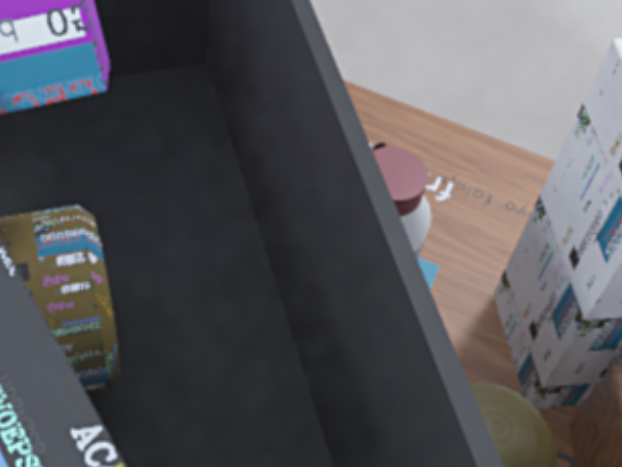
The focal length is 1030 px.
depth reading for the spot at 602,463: 45.6 centimetres
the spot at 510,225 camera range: 56.8 centimetres
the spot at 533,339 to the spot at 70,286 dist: 21.7 centimetres
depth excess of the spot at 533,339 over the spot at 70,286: 7.2 centimetres
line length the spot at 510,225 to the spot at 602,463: 15.4 centimetres
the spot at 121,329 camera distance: 50.1 centimetres
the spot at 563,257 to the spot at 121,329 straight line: 21.1 centimetres
